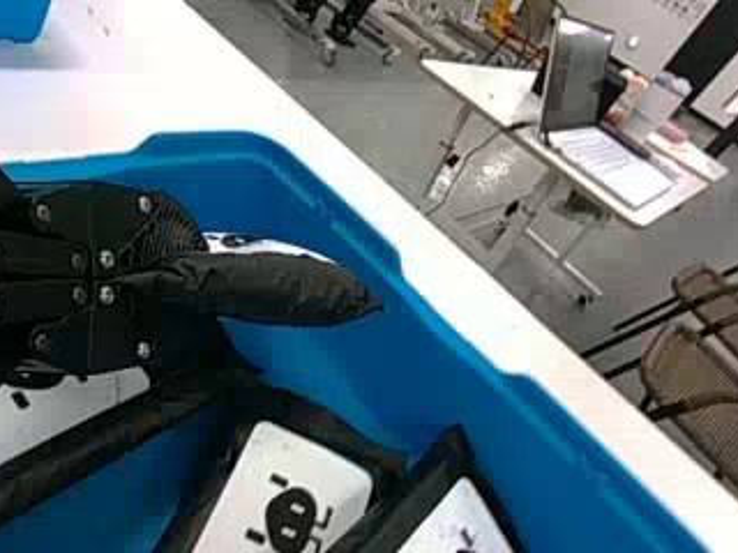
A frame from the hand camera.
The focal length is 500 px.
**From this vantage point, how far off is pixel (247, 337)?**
27.6 cm

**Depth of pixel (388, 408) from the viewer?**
26.9 cm

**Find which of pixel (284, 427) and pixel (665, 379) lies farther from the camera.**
Pixel (665, 379)

